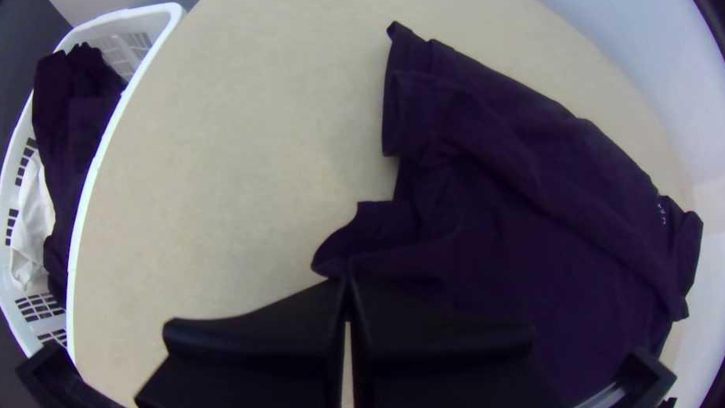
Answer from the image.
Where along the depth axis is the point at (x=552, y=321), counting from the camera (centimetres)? 17.1 cm.
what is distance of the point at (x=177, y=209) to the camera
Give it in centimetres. 16.4 cm.
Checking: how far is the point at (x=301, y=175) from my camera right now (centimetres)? 17.8 cm.
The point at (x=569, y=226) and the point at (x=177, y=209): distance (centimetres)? 30.5 cm.
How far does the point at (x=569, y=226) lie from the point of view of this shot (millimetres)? 172 mm.
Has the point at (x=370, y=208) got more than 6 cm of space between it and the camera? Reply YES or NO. YES.
